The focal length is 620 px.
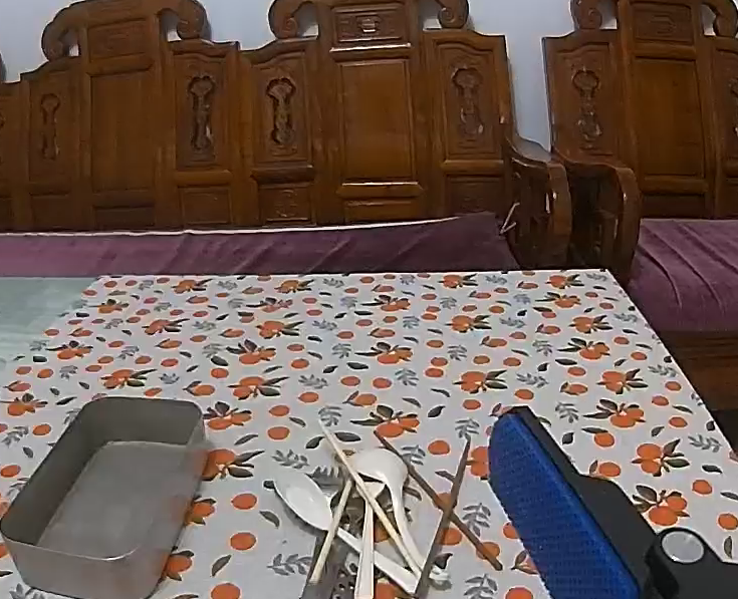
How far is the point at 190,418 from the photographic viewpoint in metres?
0.56

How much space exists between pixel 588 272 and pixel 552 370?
0.31 metres

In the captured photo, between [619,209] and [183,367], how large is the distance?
2.486 ft

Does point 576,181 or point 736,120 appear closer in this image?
point 576,181

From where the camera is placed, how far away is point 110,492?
506 mm

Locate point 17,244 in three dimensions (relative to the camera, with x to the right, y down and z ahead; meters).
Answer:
(-0.967, -0.143, 1.514)

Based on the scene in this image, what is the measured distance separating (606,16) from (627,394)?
1.23 meters

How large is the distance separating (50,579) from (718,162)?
5.622 ft

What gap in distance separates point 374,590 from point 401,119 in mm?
1303

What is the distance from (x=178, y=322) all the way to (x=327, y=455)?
1.203 ft

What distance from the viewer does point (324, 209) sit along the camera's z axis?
5.189 ft

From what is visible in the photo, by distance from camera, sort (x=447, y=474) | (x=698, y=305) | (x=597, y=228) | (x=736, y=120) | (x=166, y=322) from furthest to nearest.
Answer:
(x=736, y=120), (x=597, y=228), (x=698, y=305), (x=166, y=322), (x=447, y=474)

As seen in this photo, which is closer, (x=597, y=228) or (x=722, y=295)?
(x=722, y=295)

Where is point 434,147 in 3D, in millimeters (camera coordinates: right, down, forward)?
(174, -380, 1544)

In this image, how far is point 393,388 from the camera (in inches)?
26.59

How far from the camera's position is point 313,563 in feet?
1.45

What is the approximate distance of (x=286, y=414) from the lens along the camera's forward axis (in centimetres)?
63.5

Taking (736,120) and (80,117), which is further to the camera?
(80,117)

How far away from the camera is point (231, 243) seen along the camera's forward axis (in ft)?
4.81

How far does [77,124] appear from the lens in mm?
1594

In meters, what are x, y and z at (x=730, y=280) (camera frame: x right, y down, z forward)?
(0.728, -0.020, 1.082)

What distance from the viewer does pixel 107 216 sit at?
1630 mm

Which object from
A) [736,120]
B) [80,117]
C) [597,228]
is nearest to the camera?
[597,228]
